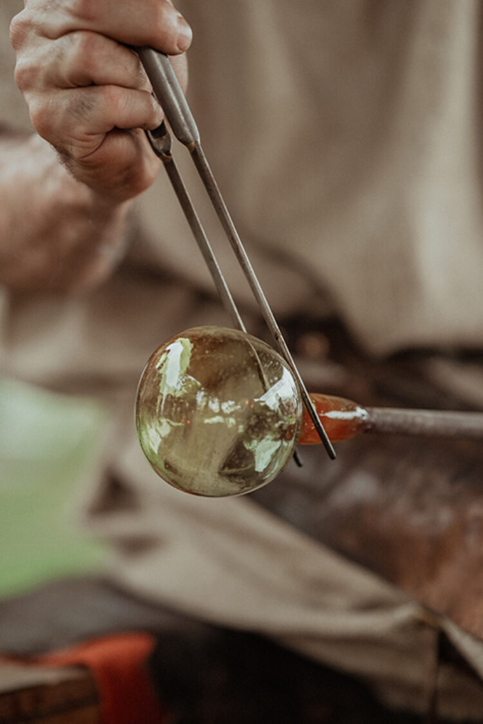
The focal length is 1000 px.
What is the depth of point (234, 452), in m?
0.47
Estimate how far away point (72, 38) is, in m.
0.46
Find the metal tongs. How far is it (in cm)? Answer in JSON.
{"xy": [198, 157], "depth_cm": 47.7}
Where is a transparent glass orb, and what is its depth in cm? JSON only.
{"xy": [218, 412], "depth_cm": 46.5}
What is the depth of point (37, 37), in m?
0.48
